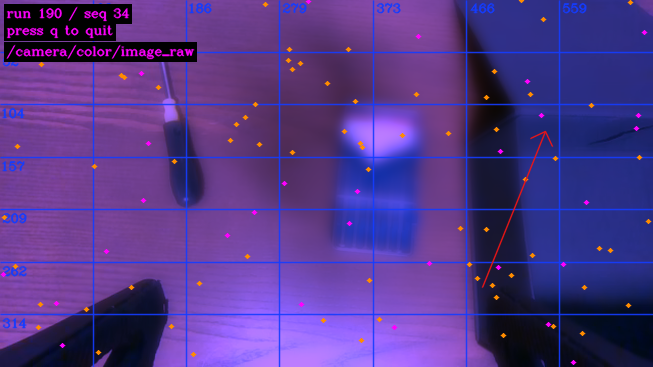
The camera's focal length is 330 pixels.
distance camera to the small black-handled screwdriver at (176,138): 28.4 cm
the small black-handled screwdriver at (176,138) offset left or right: left: 13.2 cm
